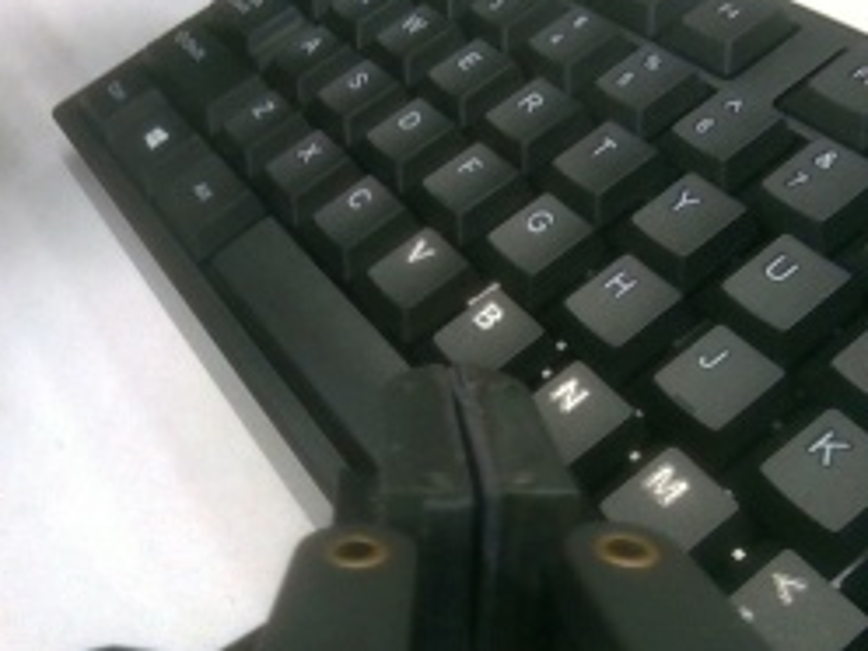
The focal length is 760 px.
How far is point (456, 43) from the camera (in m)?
0.16
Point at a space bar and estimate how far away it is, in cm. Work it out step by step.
Position in the image: (327, 348)
Opposite edges: (280, 368), (354, 309)
Size in the image = sqrt((354 - 280)^2 + (368 - 309)^2) = 95 px
Physical size ≈ 1.6 cm
Depth = focal length * physical size / size in the image = 760 * 1.6 / 95 = 12.8 cm
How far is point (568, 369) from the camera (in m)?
0.11
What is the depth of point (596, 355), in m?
0.12
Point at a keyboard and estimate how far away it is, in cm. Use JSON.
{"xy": [568, 173], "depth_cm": 13.3}
